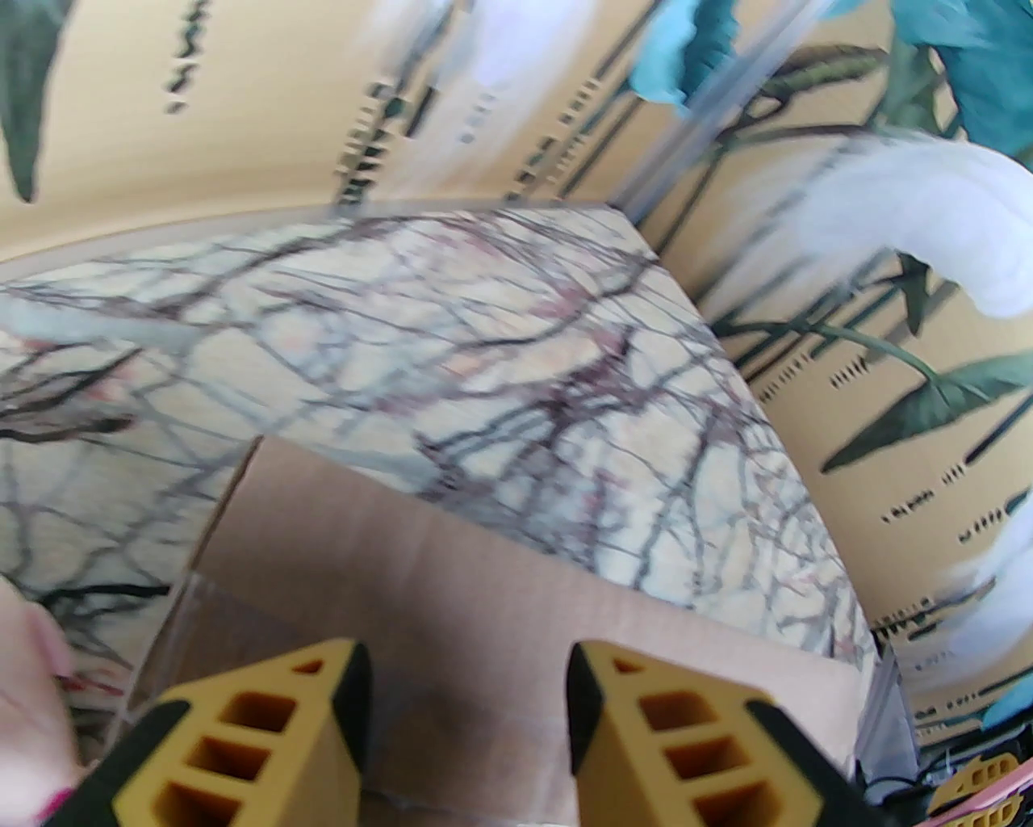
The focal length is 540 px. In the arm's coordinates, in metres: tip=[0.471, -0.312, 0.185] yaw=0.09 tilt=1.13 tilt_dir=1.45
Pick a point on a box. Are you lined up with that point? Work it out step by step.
Box: at (310, 552)
Spot straight below the gripper: (426, 650)
Offset right in the image ≈ -0.024 m
Offset up in the image ≈ 0.018 m
Image right, in the arm's axes = (cos(yaw), sin(yaw)) = (cos(0.09), sin(0.09)) = (0.996, 0.090)
Image up, in the arm's axes = (-sin(yaw), cos(yaw)) = (-0.090, 0.996)
Move = offset right × image right + offset up × image up = -0.024 × (0.996, 0.090) + 0.018 × (-0.090, 0.996) = (-0.026, 0.016) m
New position = tip + move = (0.471, -0.312) + (-0.026, 0.016) = (0.445, -0.296) m
Distance to move = √((-0.026)² + 0.016²) = 0.031 m
Lined up (within 0.02 m)? 0.031 ≥ 0.02, so no
